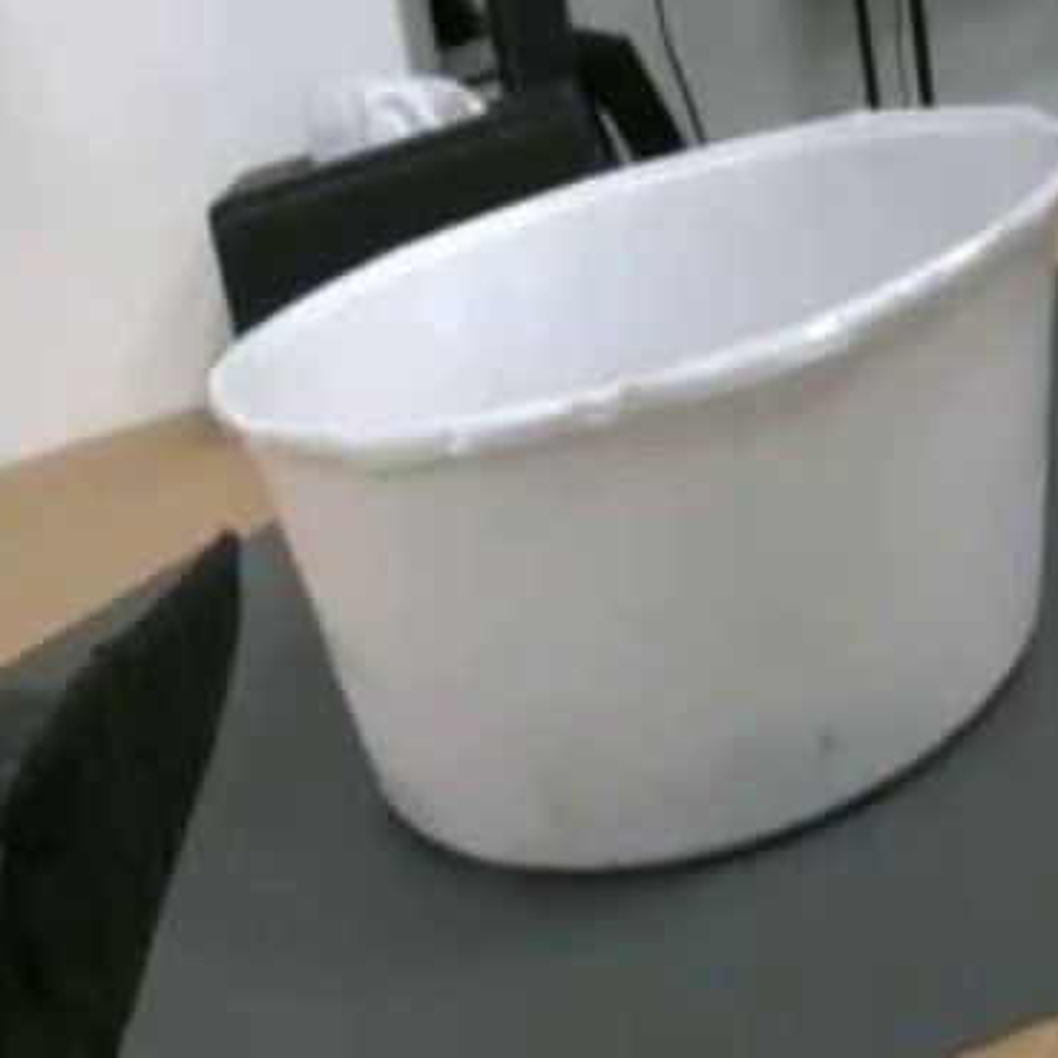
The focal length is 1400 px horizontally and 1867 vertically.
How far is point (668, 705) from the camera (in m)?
0.30
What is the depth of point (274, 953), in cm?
34.0
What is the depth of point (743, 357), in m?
0.27
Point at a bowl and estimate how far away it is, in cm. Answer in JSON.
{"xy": [665, 481], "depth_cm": 28.1}
